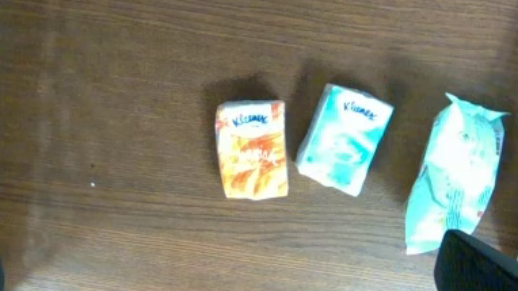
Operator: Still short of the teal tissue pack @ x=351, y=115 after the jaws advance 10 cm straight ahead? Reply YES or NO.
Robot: YES.
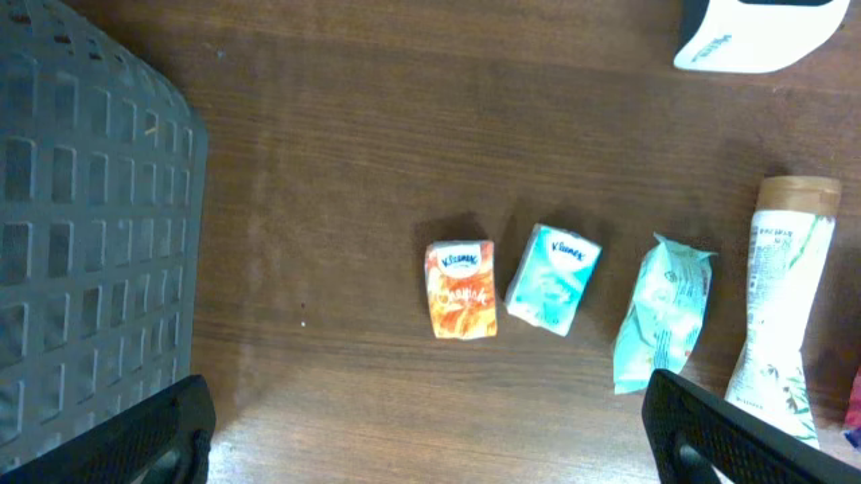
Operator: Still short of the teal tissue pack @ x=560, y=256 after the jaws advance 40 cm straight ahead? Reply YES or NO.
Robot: NO.
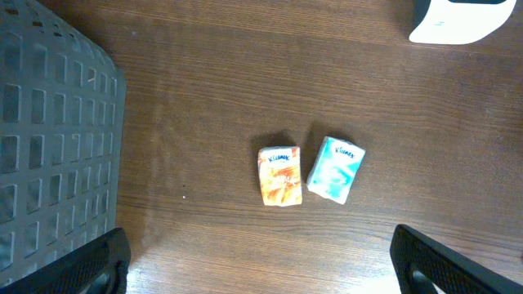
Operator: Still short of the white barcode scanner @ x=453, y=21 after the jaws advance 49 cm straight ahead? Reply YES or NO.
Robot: NO.
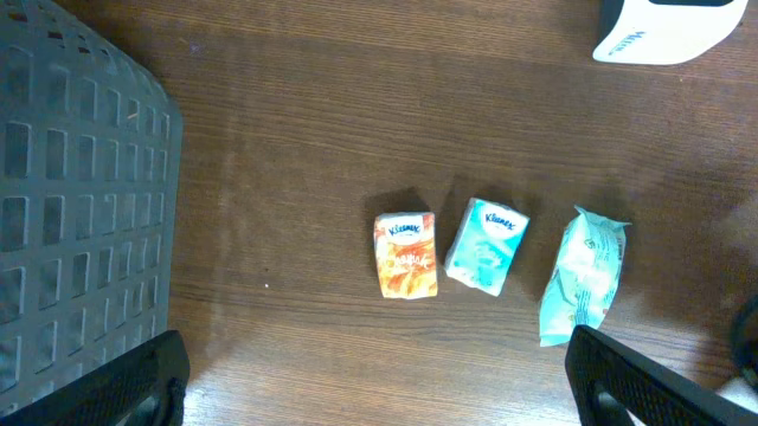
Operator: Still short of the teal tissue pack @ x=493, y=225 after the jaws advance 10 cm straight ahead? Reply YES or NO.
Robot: YES.
